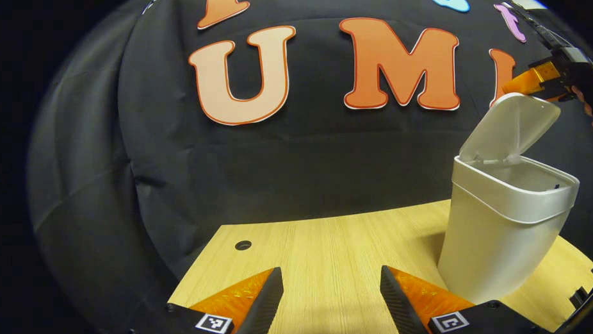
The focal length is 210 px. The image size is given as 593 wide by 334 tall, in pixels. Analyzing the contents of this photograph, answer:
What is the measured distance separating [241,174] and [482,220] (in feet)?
1.804

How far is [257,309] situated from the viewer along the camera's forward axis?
7.7cm

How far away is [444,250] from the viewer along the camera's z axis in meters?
0.311

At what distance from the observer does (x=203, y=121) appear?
500 mm

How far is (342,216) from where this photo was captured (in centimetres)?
59.1

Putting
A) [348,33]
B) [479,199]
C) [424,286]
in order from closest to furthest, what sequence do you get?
[424,286] → [479,199] → [348,33]

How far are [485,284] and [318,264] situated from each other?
378 mm

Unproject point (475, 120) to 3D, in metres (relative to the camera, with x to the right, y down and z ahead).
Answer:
(0.520, -0.177, 0.425)

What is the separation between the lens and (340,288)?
365 millimetres

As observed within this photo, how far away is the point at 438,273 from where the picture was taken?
323 mm

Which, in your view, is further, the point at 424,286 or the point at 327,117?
the point at 327,117

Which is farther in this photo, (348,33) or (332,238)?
(332,238)

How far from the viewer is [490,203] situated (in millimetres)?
175

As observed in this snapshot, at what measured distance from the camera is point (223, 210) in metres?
0.594

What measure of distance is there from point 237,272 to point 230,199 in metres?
0.239

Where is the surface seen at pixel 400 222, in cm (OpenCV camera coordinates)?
(30.0, 18.0, 51.9)

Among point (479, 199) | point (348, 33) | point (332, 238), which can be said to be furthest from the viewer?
point (332, 238)

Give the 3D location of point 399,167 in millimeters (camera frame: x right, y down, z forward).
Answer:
(284, -2, 519)

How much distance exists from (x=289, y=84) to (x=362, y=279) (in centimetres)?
53.9

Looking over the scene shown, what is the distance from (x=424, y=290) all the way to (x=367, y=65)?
0.510m

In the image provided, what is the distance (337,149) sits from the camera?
1.670ft

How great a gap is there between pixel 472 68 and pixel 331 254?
2.429 ft

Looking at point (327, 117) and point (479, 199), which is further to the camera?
point (327, 117)
